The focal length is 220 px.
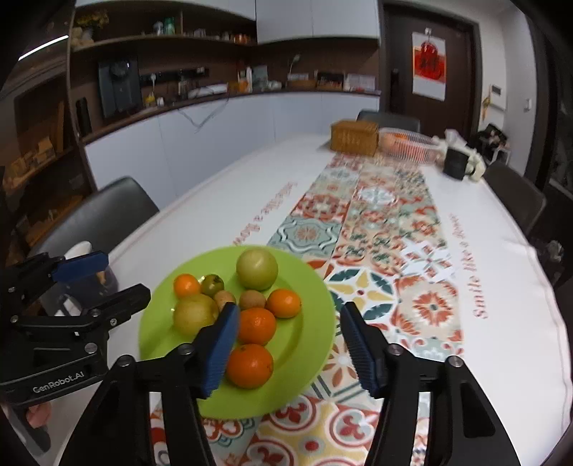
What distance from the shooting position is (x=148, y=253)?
0.34 m

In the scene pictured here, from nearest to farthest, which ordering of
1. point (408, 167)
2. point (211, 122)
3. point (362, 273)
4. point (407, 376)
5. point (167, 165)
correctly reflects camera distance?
point (407, 376) < point (362, 273) < point (408, 167) < point (167, 165) < point (211, 122)

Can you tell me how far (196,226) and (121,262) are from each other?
0.17 m

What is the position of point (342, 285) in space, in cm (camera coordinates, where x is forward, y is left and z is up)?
(26.9, -6.6, -4.8)

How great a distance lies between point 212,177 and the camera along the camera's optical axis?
1.917ft

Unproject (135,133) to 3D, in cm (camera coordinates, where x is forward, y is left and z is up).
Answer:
(69.0, 66.7, 49.3)

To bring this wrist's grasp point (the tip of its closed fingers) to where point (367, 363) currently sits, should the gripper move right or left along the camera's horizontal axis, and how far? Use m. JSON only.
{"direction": "right", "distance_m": 0.029}

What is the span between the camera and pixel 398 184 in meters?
0.51

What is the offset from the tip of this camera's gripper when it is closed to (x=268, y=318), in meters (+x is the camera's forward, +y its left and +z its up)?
(0.065, 0.021, -0.029)

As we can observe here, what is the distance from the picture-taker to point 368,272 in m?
0.28

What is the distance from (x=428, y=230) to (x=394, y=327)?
22.7cm

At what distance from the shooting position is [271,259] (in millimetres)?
248

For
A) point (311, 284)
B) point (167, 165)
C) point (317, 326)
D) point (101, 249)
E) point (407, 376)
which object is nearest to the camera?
point (407, 376)

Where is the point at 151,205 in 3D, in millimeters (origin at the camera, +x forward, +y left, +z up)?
(463, 343, 102)

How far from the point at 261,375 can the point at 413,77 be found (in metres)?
2.37

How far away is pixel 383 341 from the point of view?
0.08m

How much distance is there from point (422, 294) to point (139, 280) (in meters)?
0.41

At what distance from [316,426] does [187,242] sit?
0.33 metres

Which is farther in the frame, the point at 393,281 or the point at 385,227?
the point at 385,227

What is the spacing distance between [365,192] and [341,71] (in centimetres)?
177.4

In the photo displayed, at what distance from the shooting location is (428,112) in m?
1.51

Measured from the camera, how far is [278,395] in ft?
0.50

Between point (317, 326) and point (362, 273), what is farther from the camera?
point (362, 273)

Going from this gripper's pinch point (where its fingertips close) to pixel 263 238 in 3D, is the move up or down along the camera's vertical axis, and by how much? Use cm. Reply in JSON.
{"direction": "up", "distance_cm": 5.0}

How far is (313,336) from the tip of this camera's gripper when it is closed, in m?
0.09

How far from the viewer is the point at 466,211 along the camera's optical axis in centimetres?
40.3

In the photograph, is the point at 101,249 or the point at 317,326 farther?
the point at 101,249
